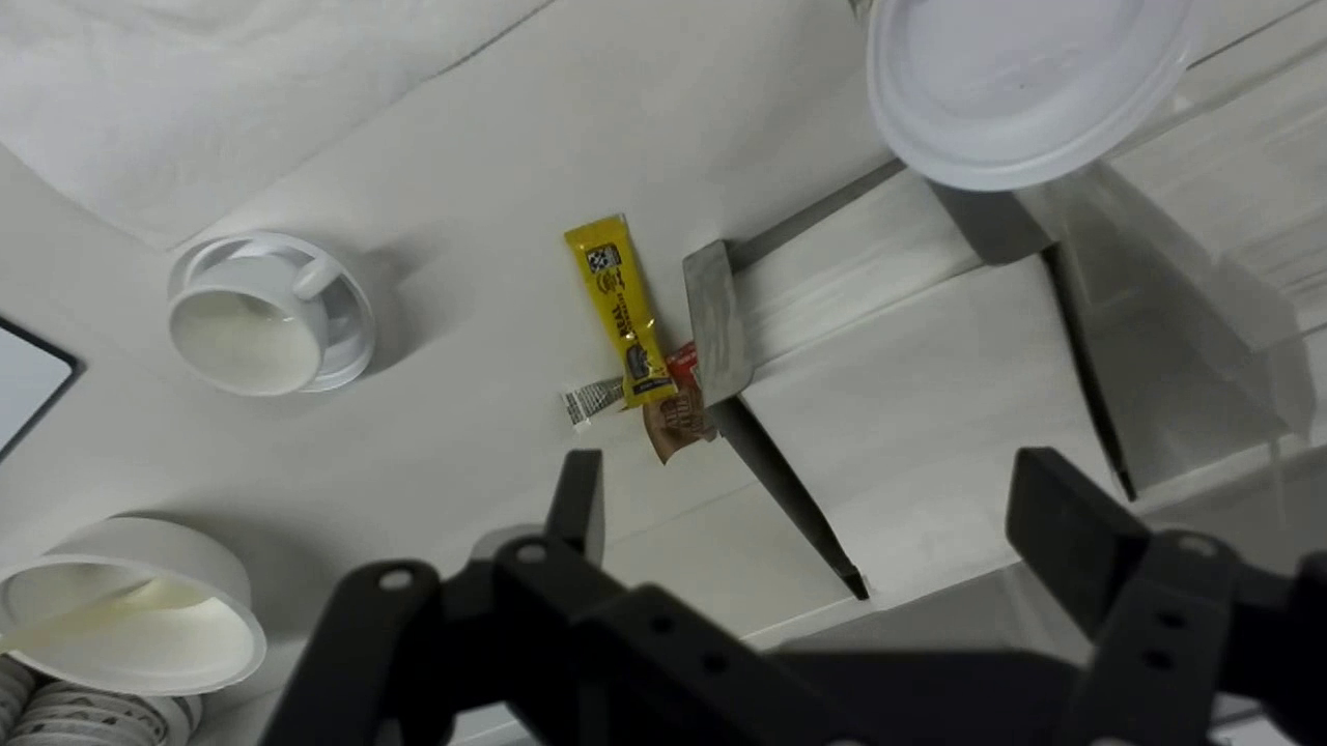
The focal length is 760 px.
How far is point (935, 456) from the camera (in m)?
0.332
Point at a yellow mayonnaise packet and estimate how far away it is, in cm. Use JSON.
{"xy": [601, 239], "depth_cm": 36.5}
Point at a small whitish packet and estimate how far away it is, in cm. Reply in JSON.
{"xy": [587, 400], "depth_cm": 41.4}
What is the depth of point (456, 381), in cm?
41.9
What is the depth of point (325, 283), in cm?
33.2
